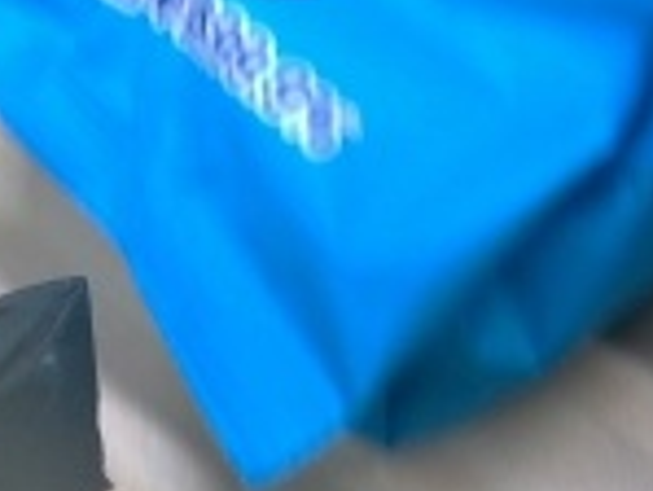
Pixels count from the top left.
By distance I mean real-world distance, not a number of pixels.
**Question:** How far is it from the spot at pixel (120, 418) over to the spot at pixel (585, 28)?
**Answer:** 7.9 centimetres

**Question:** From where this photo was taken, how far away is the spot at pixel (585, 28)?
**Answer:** 10.1 centimetres

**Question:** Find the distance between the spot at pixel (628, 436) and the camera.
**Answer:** 12.5 centimetres

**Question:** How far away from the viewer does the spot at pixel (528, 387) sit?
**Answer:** 13.0 centimetres

